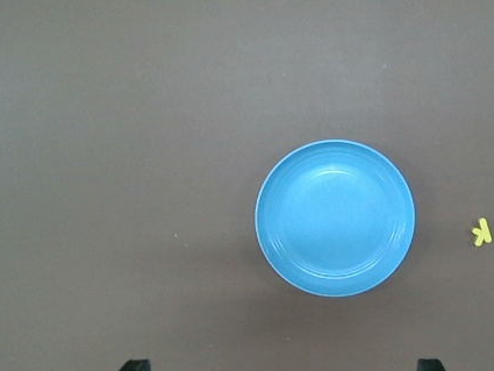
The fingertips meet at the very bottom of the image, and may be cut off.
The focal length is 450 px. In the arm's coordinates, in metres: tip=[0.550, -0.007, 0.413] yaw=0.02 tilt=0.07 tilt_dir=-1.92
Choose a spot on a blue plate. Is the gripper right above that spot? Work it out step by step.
Blue plate: pixel (335, 205)
Going straight down, the gripper lands at: (313, 199)
Offset right in the image ≈ 0.027 m
Offset up in the image ≈ -0.009 m
Image right, in the arm's axes = (cos(yaw), sin(yaw)) = (cos(0.02), sin(0.02)) = (1.000, 0.020)
Image up, in the arm's axes = (-sin(yaw), cos(yaw)) = (-0.020, 1.000)
Move = offset right · image right + offset up · image up = 0.027 · (1.000, 0.020) + (-0.009) · (-0.020, 1.000) = (0.027, -0.008) m
New position = tip + move = (0.550, -0.007) + (0.027, -0.008) = (0.577, -0.015) m
Length of the move = √(0.027² + (-0.008)²) = 0.028 m
Lined up (within 0.02 m)? 0.028 ≥ 0.02, so no
